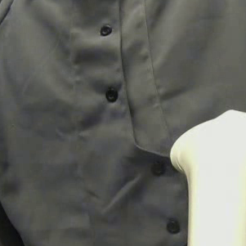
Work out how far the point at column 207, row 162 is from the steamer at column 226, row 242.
5.5 cm
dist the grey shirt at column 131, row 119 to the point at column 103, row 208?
12.2 cm
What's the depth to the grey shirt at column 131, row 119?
29.8 cm
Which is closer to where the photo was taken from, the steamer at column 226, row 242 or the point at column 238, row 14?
the steamer at column 226, row 242
